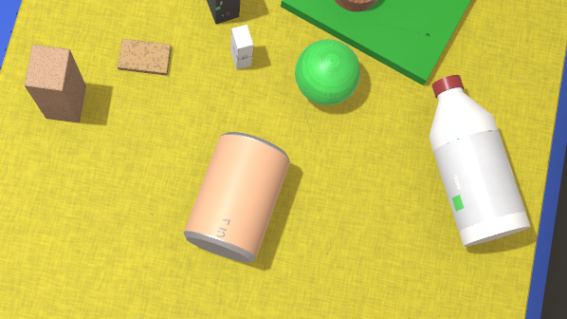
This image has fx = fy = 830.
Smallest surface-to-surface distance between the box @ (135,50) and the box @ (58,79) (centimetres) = 3.7
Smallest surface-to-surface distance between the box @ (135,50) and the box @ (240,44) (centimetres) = 6.3
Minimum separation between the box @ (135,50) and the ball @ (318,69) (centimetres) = 13.3
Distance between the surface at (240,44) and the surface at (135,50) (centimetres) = 12.0
